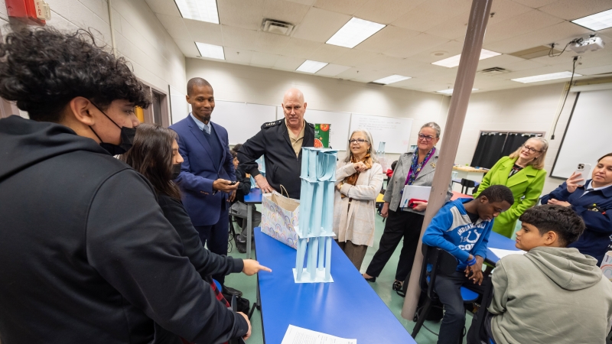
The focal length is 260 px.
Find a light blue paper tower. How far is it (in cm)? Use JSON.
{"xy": [316, 216], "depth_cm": 112.2}
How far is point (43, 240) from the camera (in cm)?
62.9
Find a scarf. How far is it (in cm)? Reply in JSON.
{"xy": [356, 175], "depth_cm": 186.3}
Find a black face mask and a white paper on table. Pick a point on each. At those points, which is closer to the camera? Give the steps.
Black face mask: at (124, 137), depth ~ 77.3 cm
White paper on table: at (506, 252), depth ~ 165.2 cm
Depths: 77.3 < 165.2
Answer: black face mask
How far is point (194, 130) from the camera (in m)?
1.644
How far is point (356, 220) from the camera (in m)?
1.809
